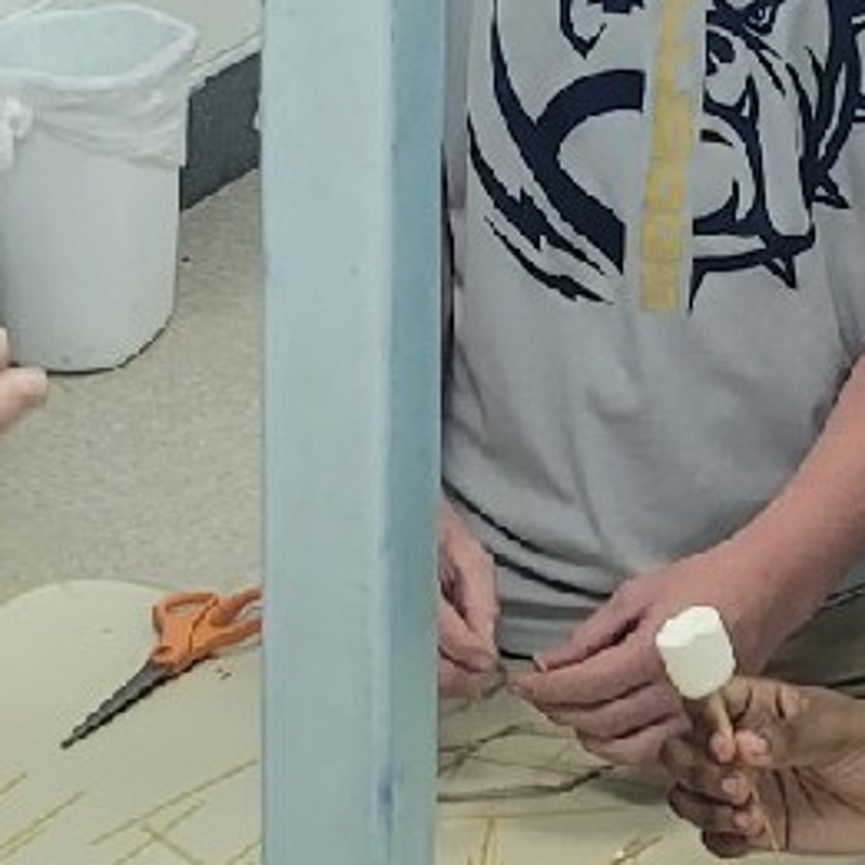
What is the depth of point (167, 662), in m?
1.762
